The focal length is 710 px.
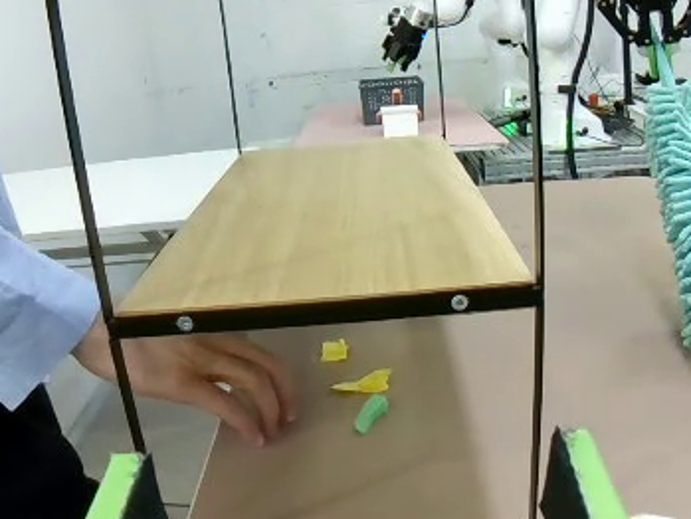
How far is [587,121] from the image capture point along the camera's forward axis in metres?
1.98

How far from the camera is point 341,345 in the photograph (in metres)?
0.64

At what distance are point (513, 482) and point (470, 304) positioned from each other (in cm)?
16.9

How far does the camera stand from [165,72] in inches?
132.06

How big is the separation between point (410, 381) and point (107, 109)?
2428 millimetres

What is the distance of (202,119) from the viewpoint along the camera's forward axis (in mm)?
3445

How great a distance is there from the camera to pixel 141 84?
3120 millimetres

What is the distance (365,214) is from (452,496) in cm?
18.3

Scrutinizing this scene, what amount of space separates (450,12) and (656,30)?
1361mm

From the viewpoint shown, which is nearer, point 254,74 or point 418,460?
point 418,460

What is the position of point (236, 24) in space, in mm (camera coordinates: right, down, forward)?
(-519, -1140, 3310)

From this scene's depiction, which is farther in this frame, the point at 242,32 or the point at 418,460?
the point at 242,32

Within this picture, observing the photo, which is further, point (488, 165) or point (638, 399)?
point (488, 165)

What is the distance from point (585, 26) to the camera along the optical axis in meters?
1.89

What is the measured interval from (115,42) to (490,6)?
155.1 centimetres

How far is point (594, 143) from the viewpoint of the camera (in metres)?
1.96

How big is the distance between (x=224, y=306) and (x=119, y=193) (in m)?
1.09

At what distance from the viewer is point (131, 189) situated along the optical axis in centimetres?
135.0

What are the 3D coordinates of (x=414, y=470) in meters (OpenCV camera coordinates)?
(0.046, 0.138, 0.455)

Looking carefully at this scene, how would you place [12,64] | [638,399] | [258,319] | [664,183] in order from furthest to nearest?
[12,64]
[664,183]
[638,399]
[258,319]

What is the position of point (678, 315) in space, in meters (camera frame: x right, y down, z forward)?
(0.313, 0.052, 0.621)

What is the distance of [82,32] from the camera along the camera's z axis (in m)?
2.45

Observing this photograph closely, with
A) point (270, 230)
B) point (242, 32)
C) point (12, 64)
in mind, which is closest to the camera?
point (270, 230)
